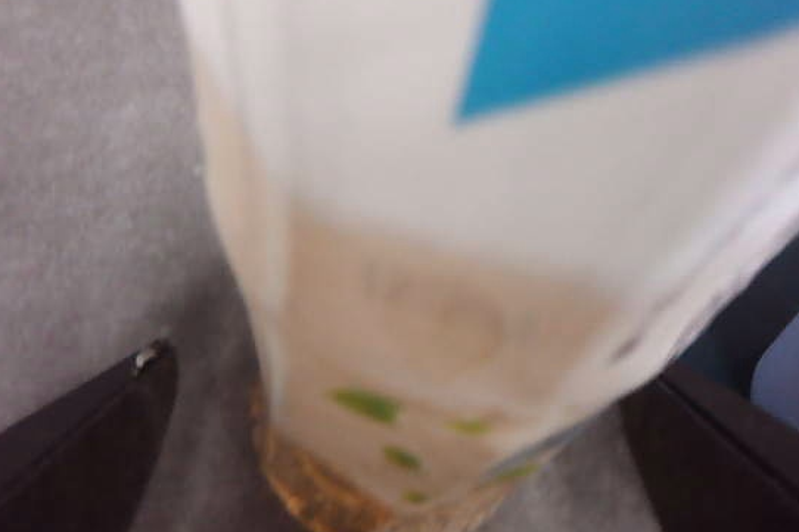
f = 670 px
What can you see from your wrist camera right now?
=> A blurry, mostly white and beige package with a blue patch and small green leaf-like marks is between my dark gripper fingers, above a grey surface.
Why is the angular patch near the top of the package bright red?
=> That patch is actually blue, not red.
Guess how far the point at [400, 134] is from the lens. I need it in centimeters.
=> 5.2
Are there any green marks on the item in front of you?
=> Yes, there are a few small green marks on its lower part.
